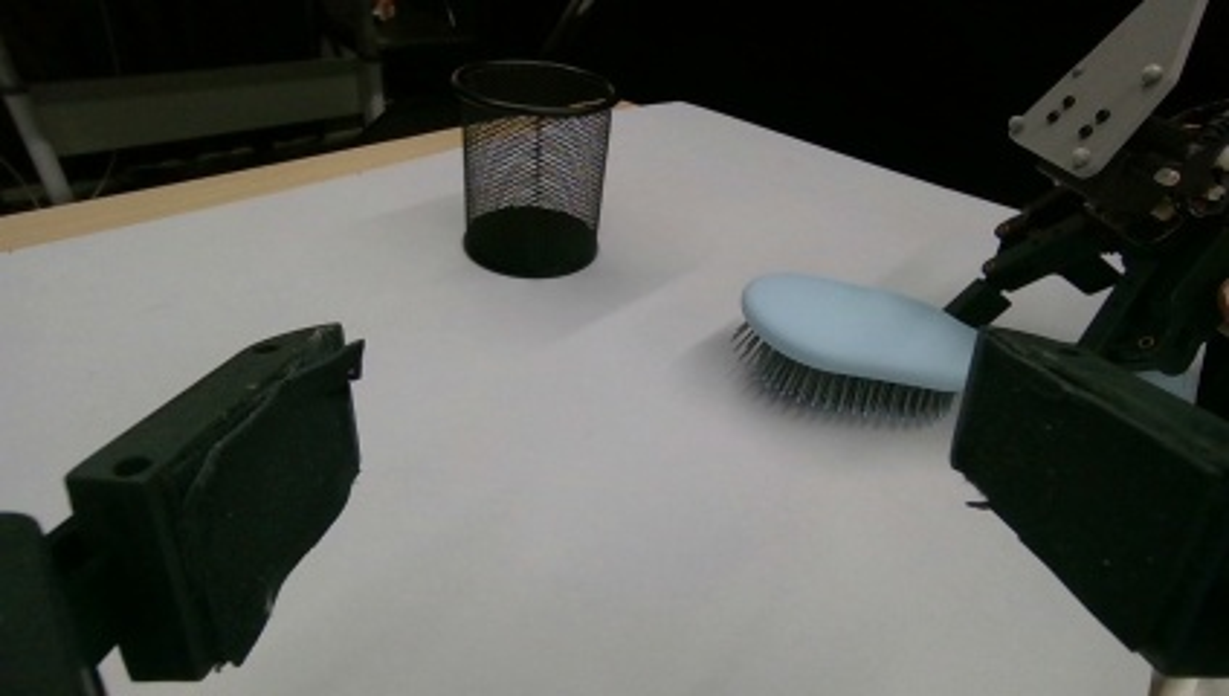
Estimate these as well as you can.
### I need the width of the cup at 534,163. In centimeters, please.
7.5

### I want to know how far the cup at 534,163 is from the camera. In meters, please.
0.322

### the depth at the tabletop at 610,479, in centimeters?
24.9

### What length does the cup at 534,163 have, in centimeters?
12.6

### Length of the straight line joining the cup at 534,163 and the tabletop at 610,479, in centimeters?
16.8

